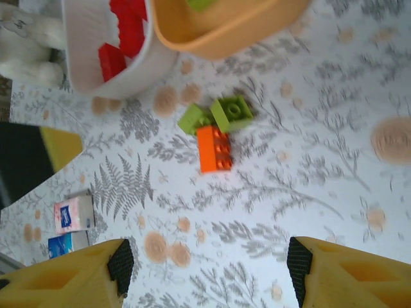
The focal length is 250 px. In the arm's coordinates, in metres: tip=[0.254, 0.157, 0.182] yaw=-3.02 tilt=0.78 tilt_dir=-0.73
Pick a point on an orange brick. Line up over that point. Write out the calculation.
Orange brick: at (214, 149)
Where the gripper would land: (306, 208)
Error right in the image ≈ -0.079 m
Error up in the image ≈ 0.060 m
Image right, in the arm's axes = (cos(yaw), sin(yaw)) = (cos(-3.02), sin(-3.02)) = (-0.993, -0.121)
Image up, in the arm's axes = (-sin(yaw), cos(yaw)) = (0.121, -0.993)
Move = error right × image right + error up × image up = -0.079 × (-0.993, -0.121) + 0.060 × (0.121, -0.993) = (0.086, -0.050) m
New position = tip + move = (0.254, 0.157) + (0.086, -0.050) = (0.340, 0.107) m
Distance to move = √(0.086² + (-0.050)²) = 0.099 m
Lined up before moving (within 0.02 m)? 0.099 ≥ 0.02, so no
